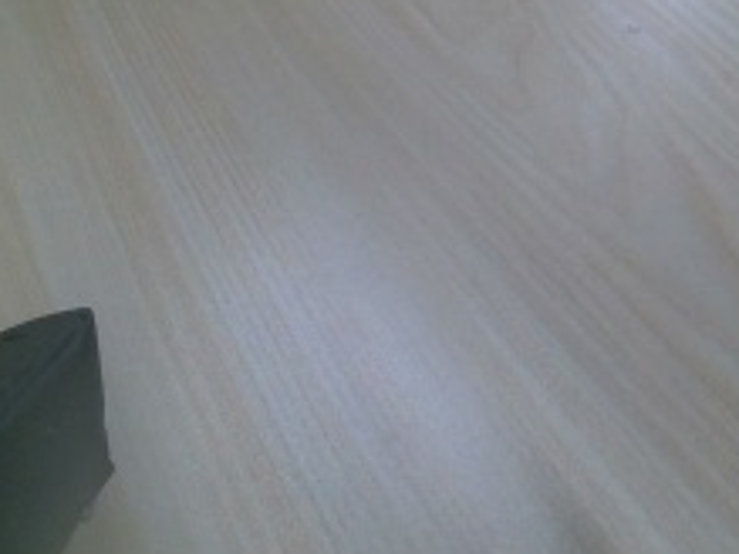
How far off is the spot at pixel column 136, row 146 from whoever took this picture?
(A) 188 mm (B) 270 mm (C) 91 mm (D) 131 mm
(A) 188 mm
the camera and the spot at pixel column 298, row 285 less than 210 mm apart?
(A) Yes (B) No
(A) Yes
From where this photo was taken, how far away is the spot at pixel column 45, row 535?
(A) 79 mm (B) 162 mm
(A) 79 mm
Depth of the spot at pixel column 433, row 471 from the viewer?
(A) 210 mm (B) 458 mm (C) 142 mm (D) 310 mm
(C) 142 mm
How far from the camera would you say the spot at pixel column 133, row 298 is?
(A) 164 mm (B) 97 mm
(A) 164 mm
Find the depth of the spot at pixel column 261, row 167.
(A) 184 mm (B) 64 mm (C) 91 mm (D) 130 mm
(A) 184 mm
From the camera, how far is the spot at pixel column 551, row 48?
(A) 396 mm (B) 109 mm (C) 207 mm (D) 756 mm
(C) 207 mm
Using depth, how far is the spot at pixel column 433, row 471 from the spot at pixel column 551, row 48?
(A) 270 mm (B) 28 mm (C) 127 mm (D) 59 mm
(C) 127 mm
